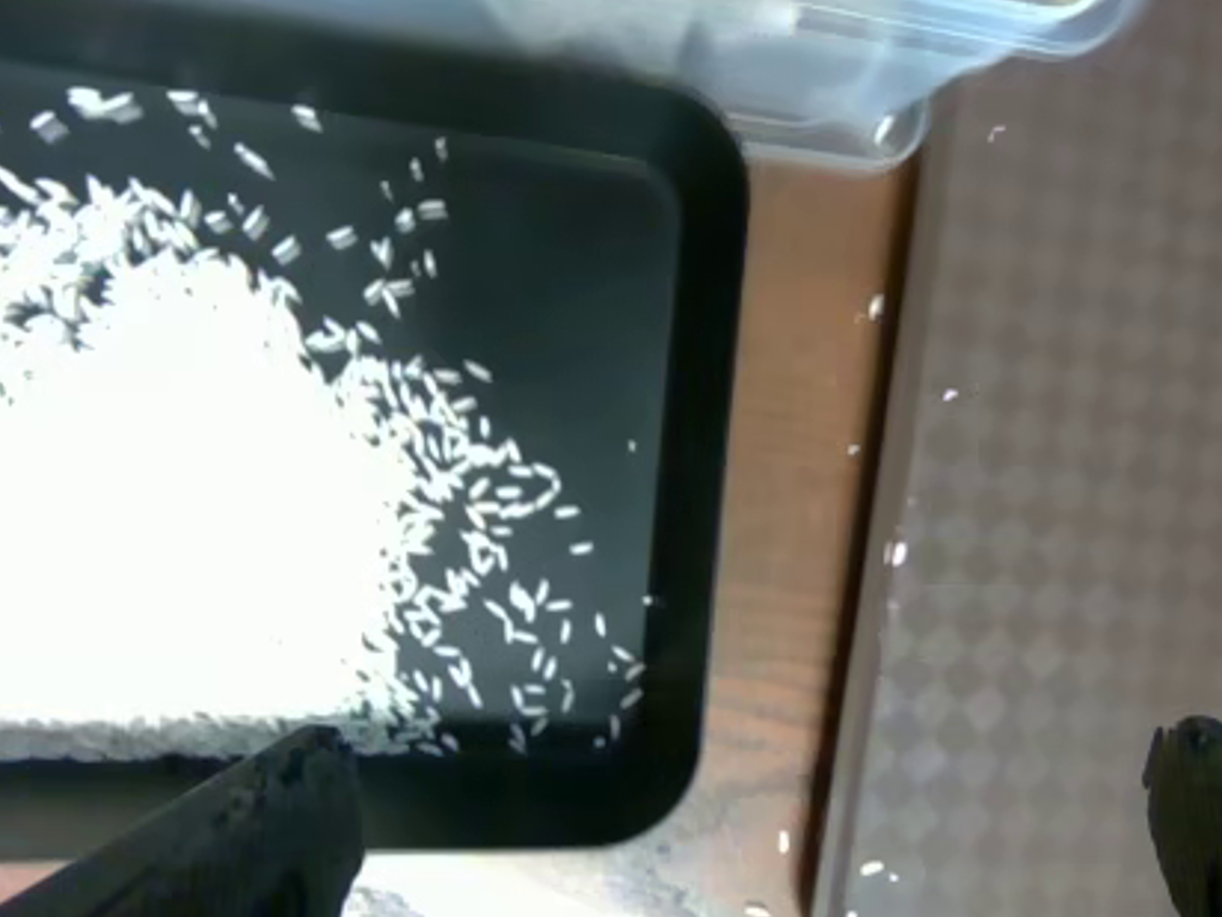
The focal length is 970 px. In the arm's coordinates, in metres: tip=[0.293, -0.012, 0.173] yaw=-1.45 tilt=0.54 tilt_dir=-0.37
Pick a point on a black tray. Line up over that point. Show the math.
Black tray: pixel (600, 173)
Spot straight below the gripper: (572, 563)
Error right in the image ≈ 0.006 m
Error up in the image ≈ 0.107 m
Image right, in the arm's axes = (cos(yaw), sin(yaw)) = (cos(-1.45), sin(-1.45)) = (0.121, -0.993)
Image up, in the arm's axes = (-sin(yaw), cos(yaw)) = (0.993, 0.121)
Move = error right × image right + error up × image up = 0.006 × (0.121, -0.993) + 0.107 × (0.993, 0.121) = (0.107, 0.007) m
Target = tip + move = (0.293, -0.012) + (0.107, 0.007) = (0.400, -0.005) m
Distance to move = √(0.107² + 0.007²) = 0.107 m
Lined up before the move (within 0.02 m)? 0.107 ≥ 0.02, so no
